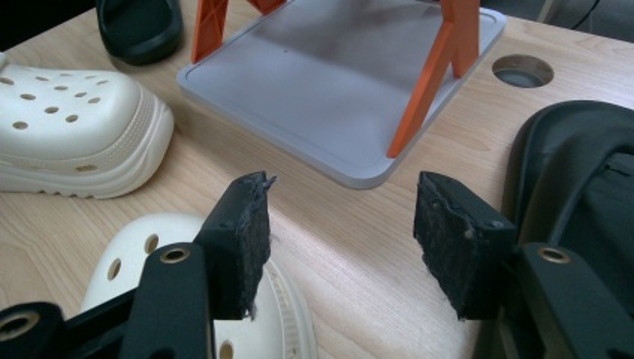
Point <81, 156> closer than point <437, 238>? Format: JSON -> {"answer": false}
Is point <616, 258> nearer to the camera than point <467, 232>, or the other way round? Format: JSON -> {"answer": "point <467, 232>"}
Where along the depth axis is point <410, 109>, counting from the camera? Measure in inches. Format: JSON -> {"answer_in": 8.5}
